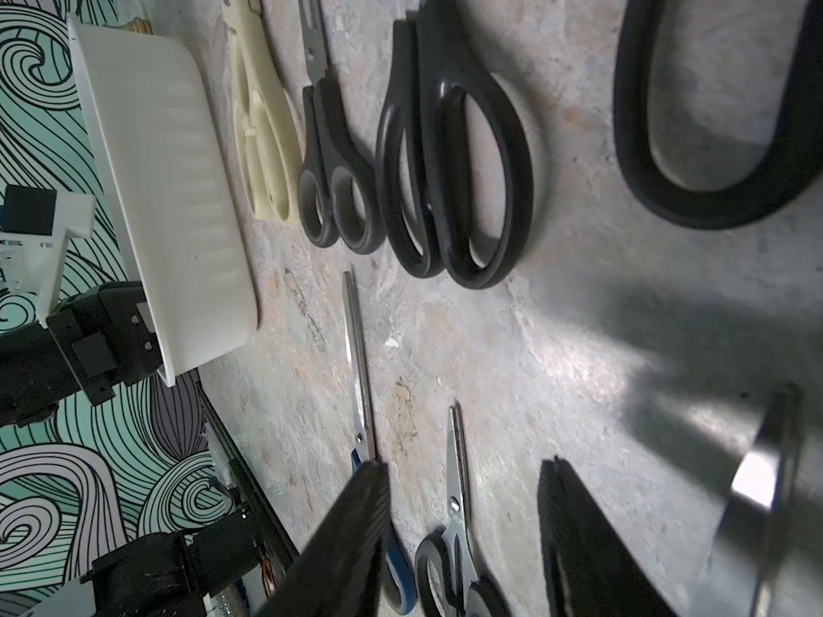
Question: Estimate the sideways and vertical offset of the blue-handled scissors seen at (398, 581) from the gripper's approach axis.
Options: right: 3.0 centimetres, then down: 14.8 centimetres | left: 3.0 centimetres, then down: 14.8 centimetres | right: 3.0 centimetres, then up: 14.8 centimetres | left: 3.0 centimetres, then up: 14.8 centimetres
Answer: left: 3.0 centimetres, then down: 14.8 centimetres

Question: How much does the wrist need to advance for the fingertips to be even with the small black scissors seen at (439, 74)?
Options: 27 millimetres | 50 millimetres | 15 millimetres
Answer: 50 millimetres

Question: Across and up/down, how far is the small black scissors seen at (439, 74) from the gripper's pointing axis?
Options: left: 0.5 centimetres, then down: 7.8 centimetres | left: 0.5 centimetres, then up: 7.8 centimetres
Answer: left: 0.5 centimetres, then up: 7.8 centimetres

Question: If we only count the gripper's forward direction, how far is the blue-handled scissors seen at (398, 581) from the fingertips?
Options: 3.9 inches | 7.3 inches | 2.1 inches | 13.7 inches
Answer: 2.1 inches

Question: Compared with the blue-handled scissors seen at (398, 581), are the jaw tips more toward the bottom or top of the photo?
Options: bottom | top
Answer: top

